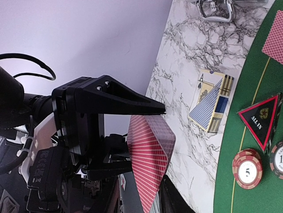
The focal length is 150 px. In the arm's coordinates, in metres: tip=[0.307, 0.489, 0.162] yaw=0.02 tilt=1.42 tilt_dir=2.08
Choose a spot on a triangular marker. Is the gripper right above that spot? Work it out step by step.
Triangular marker: at (263, 117)
Spot straight below the gripper: (139, 182)
Offset right in the picture ≈ 0.036 m
Offset up in the picture ≈ 0.049 m
Picture right, in the arm's axes = (cos(yaw), sin(yaw)) = (cos(0.02), sin(0.02)) = (1.000, 0.020)
Picture up, in the arm's axes = (-sin(yaw), cos(yaw)) = (-0.020, 1.000)
Move = offset right * picture right + offset up * picture up = 0.036 * (1.000, 0.020) + 0.049 * (-0.020, 1.000) = (0.035, 0.050) m
New position = tip + move = (0.307, 0.489) + (0.035, 0.050) = (0.342, 0.539) m
Length of the move = sqrt(0.035^2 + 0.050^2) = 0.061 m
Lined up (within 0.02 m)? 0.061 >= 0.02, so no
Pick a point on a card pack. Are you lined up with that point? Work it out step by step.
Card pack: at (212, 100)
Spot straight below the gripper: (139, 182)
Offset right in the picture ≈ -0.024 m, after correcting for the viewing angle (in raw pixels, the point is right of the landing spot)
Offset up in the picture ≈ 0.113 m
Picture right, in the arm's axes = (cos(yaw), sin(yaw)) = (cos(0.02), sin(0.02)) = (1.000, 0.020)
Picture up, in the arm's axes = (-sin(yaw), cos(yaw)) = (-0.020, 1.000)
Move = offset right * picture right + offset up * picture up = -0.024 * (1.000, 0.020) + 0.113 * (-0.020, 1.000) = (-0.026, 0.113) m
New position = tip + move = (0.307, 0.489) + (-0.026, 0.113) = (0.281, 0.602) m
Length of the move = sqrt((-0.026)^2 + 0.113^2) = 0.116 m
Lined up (within 0.02 m)? 0.116 >= 0.02, so no
